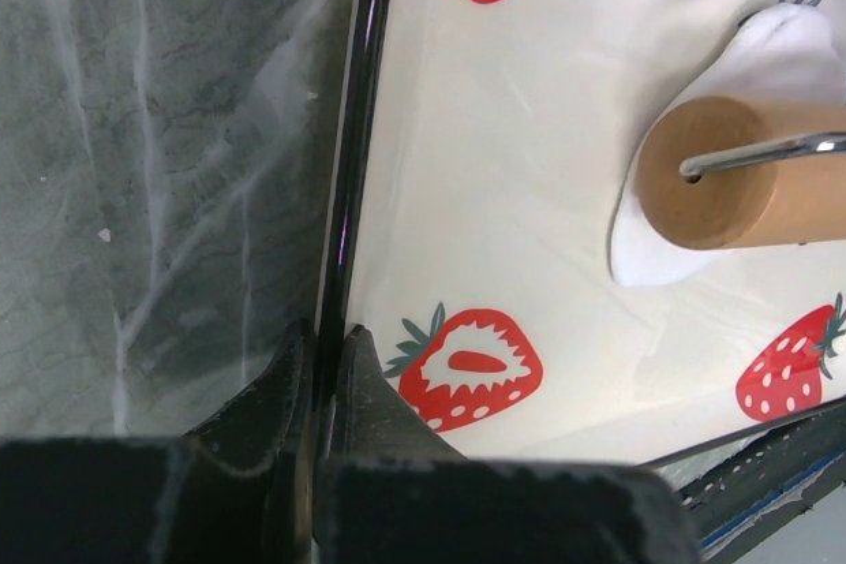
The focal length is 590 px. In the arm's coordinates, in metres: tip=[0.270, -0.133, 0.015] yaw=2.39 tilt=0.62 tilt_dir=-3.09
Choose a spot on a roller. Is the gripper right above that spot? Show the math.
Roller: pixel (779, 191)
Going straight down, the gripper lands at: (324, 325)
Error right in the image ≈ 0.104 m
Error up in the image ≈ 0.037 m
Image right, in the arm's axes = (cos(yaw), sin(yaw)) = (cos(2.39), sin(2.39)) = (-0.731, 0.683)
Image up, in the arm's axes = (-sin(yaw), cos(yaw)) = (-0.683, -0.731)
Move = error right × image right + error up × image up = 0.104 × (-0.731, 0.683) + 0.037 × (-0.683, -0.731) = (-0.101, 0.044) m
Target = tip + move = (0.270, -0.133) + (-0.101, 0.044) = (0.169, -0.089) m
Distance to move = √((-0.101)² + 0.044²) = 0.110 m
Lined up (within 0.02 m)? 0.110 ≥ 0.02, so no
